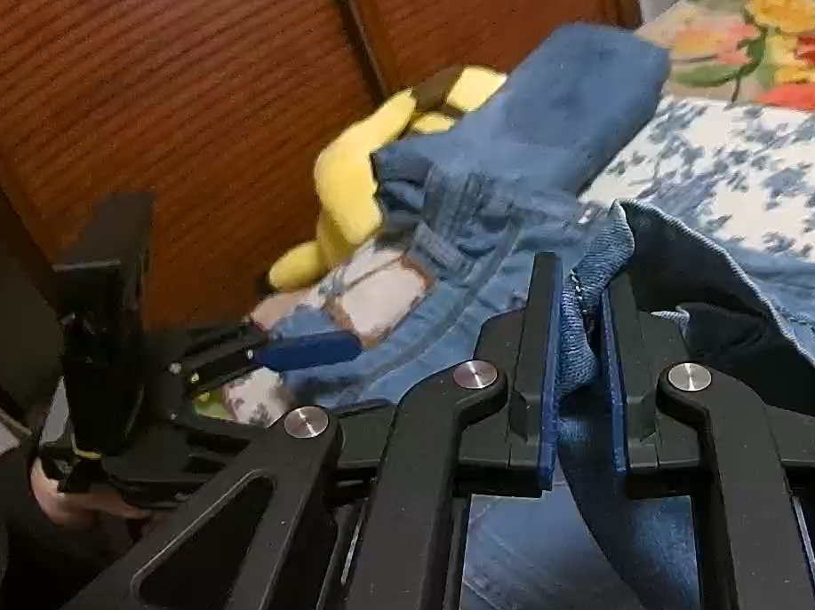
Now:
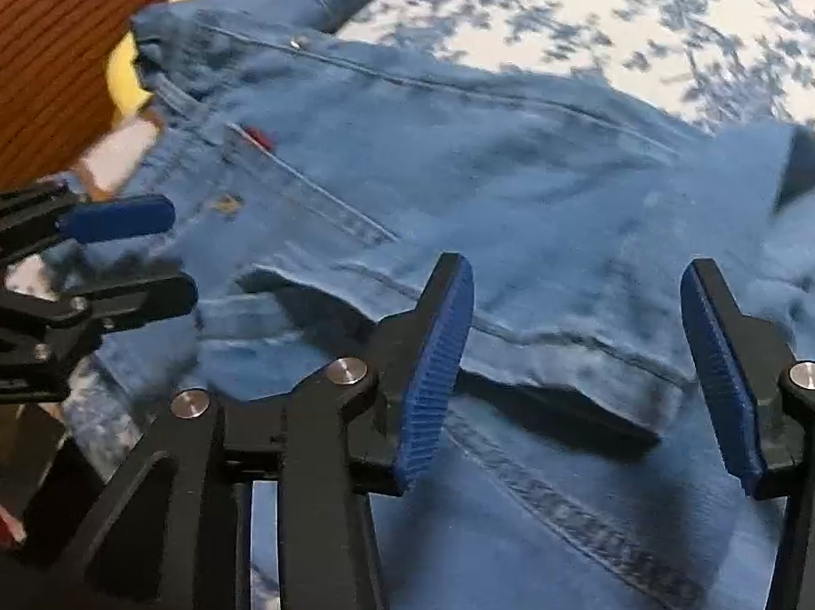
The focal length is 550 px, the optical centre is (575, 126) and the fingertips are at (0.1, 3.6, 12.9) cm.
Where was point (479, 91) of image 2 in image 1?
[772, 279]
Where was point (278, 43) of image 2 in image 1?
[563, 216]
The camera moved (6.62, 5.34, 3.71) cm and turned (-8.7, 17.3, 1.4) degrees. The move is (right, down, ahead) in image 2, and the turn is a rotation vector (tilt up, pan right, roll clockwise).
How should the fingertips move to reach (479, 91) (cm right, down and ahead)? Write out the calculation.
Match in image 1: (772, 279)
Lens distortion: too large to triangulate
Depth by eye ~ 26.4 cm
Right of the camera = (x - centre x) * depth / focal length = (479 - 575) * 26.4 / 550 = -4.6 cm
Down from the camera = (y - centre y) * depth / focal length = (91 - 126) * 26.4 / 550 = -1.7 cm
From the fingertips = (right, down, depth) - fingertips = (-4.6, -1.7, 26.4) - (0.1, 3.6, 12.9) = (-4.7, -5.3, 13.5) cm
Between the fingers? no
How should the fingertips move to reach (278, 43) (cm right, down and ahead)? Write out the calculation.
Match in image 1: (563, 216)
Lens distortion: too large to triangulate
Depth by eye ~ 28.2 cm
Right of the camera ~ -17.2 cm
Down from the camera ~ -4.8 cm
From the fingertips = (right, down, depth) - fingertips = (-17.2, -4.8, 28.2) - (0.1, 3.6, 12.9) = (-17.3, -8.4, 15.3) cm
Between the fingers? no
